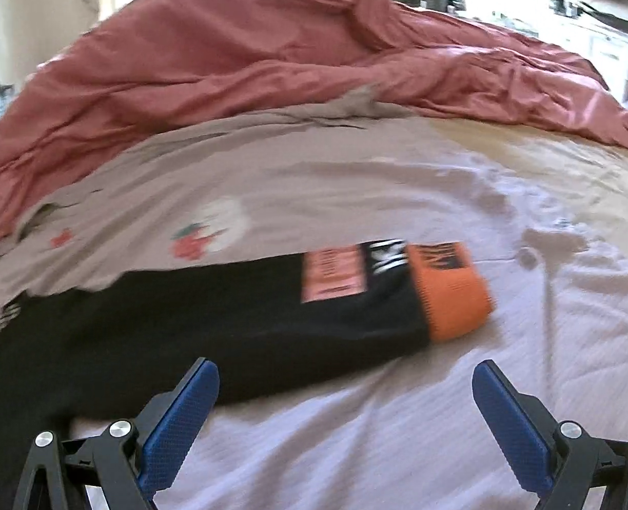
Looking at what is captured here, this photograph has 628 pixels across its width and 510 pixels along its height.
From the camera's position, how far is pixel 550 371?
0.439ft

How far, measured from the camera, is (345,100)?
19.17 inches

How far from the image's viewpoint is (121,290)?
0.804 feet

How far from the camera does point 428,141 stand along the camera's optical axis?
39.0cm

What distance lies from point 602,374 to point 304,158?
37.4 centimetres

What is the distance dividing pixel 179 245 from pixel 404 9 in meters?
0.789

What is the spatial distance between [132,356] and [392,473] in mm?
188

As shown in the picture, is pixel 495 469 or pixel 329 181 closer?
pixel 495 469

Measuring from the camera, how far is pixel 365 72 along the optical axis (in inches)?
19.62

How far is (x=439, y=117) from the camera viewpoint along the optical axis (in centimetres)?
47.9

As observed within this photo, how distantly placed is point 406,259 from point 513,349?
9.5 centimetres

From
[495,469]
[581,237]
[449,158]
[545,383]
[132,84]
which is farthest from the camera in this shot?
[132,84]

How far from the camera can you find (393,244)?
22.9 cm

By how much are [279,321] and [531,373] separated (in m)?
0.158

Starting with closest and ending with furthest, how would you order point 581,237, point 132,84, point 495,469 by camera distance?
point 495,469, point 581,237, point 132,84

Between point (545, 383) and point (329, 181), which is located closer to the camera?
point (545, 383)

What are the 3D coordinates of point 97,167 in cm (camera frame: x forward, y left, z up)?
(53.2, 46.3, 19.0)

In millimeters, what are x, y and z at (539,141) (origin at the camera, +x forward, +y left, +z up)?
(385, -354, 192)

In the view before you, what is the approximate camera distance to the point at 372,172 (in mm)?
334

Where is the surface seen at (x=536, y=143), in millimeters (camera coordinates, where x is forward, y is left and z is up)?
(378, -340, 184)

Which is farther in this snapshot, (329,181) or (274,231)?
(329,181)

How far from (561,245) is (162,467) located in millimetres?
281

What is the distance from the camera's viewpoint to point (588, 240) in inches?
7.68
